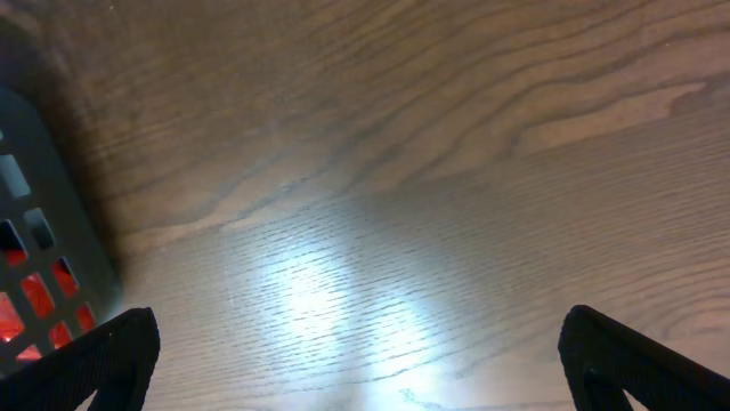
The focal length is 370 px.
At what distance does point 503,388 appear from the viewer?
317mm

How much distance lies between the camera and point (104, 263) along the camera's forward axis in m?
0.290

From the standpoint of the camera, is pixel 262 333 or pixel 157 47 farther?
pixel 262 333

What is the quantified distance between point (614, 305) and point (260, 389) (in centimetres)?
30.7

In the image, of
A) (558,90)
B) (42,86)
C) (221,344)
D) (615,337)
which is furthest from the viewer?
(221,344)

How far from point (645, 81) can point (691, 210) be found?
0.331 ft

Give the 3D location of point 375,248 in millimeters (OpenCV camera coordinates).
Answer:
(11, 34, 284)

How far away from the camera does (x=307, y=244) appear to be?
286 millimetres

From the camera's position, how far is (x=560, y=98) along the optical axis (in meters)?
0.242

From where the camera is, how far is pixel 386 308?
11.81 inches

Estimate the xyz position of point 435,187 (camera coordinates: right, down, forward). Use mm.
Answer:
(53, -12, 266)

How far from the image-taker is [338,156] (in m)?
0.264

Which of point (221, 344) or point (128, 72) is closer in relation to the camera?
point (128, 72)

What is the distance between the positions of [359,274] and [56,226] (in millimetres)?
215

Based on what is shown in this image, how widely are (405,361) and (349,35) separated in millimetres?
258

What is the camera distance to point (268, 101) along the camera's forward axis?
0.255m

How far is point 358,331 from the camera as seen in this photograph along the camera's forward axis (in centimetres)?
30.8

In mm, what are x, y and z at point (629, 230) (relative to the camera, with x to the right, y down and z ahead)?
(195, 19, 267)

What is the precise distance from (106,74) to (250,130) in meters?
0.107

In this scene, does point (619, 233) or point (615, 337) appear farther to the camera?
point (619, 233)

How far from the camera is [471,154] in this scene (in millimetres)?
257

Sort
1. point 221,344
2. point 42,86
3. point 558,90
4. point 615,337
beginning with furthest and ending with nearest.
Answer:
point 221,344, point 42,86, point 558,90, point 615,337

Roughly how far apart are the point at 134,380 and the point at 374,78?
0.699 feet
